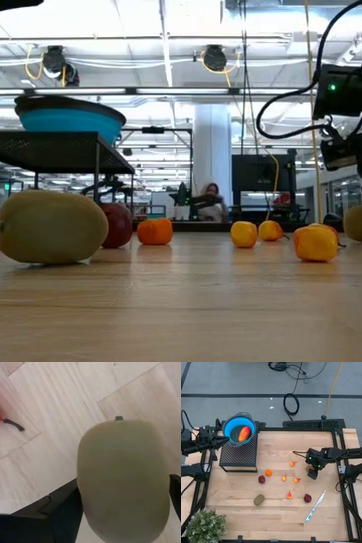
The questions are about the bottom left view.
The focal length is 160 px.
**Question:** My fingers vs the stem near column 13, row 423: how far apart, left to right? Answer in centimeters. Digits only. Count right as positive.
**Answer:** -8.6

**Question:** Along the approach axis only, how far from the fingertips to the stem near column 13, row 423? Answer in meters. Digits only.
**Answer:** 0.028

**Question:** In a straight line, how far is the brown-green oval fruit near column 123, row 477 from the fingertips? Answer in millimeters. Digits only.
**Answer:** 33

